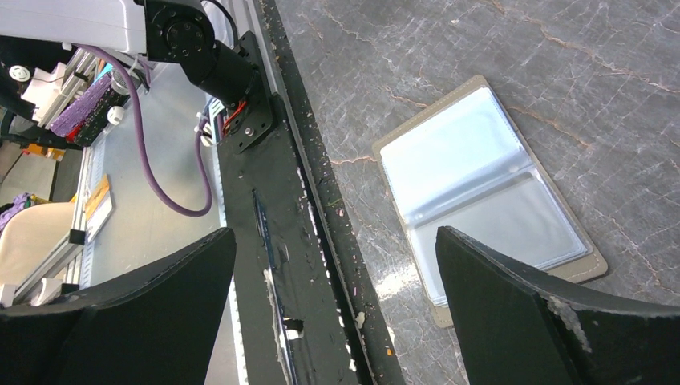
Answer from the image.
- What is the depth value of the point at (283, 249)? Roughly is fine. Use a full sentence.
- From where the picture was taken, the point at (283, 249) is about 34 centimeters away.
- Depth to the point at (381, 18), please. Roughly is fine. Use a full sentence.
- The distance between the lens and the point at (381, 18) is 36 centimeters.
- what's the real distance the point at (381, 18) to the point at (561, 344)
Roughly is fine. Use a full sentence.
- The distance separating the point at (381, 18) and the point at (561, 344) is roughly 36 centimeters.
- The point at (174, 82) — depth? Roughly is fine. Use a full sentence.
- The camera sees the point at (174, 82) at a depth of 62 centimeters.
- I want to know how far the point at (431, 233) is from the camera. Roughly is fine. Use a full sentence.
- The camera is separated from the point at (431, 233) by 24 centimeters.
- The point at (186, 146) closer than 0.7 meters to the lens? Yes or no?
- yes
